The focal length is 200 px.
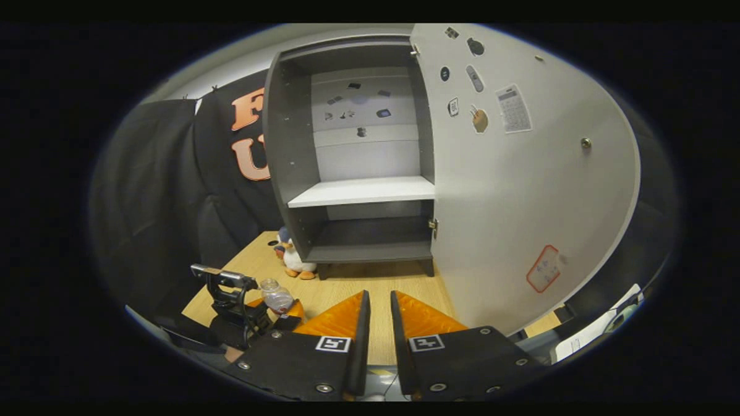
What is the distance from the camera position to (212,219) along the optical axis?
0.809 metres

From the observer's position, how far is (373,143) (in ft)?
1.888

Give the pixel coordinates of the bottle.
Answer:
(276, 295)

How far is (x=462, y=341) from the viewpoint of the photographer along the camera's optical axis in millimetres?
56

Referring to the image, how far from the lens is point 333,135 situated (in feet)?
1.838

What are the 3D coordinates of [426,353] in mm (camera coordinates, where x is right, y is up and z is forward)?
(21, -62, 52)

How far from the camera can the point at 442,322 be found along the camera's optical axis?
0.084 meters

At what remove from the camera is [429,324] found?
0.085m

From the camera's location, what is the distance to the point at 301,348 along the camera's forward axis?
5.7 centimetres

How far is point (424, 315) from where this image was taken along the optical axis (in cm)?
9.6
